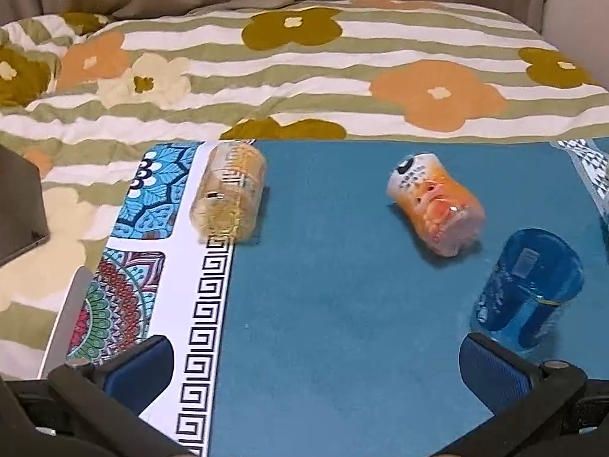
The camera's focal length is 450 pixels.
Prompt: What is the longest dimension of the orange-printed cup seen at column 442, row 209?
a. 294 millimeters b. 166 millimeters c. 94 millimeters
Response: c.

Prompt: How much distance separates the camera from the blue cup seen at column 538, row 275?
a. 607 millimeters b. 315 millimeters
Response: b.

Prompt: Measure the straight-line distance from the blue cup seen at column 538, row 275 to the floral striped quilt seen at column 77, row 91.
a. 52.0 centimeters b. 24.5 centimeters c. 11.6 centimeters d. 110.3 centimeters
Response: d.

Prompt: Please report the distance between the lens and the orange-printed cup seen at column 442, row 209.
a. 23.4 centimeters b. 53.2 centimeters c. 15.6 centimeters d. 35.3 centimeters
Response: d.

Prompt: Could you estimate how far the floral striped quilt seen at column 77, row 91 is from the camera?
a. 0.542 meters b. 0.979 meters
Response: b.

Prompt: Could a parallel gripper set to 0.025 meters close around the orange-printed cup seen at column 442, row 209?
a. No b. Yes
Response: a.

